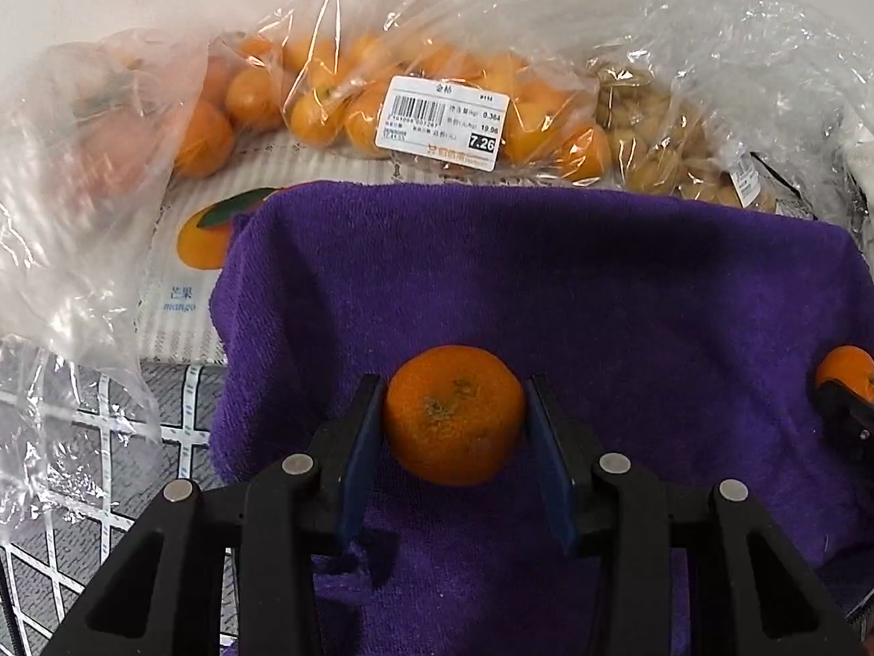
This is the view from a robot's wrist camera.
Given the purple towel at (562, 286), is the mango box at (194, 253) left or right of it in the image? left
The mango box at (194, 253) remains still. In the picture, must the mandarin travel down or up to get to it? up
Compared to the mango box at (194, 253), is the mandarin more to the left or to the right in this photo? right
To reach the purple towel at (562, 286), which is stationary, would the mandarin move closer to the camera or farther from the camera? farther
For reaching the mandarin, does the purple towel at (562, 286) go up or down in the picture? down
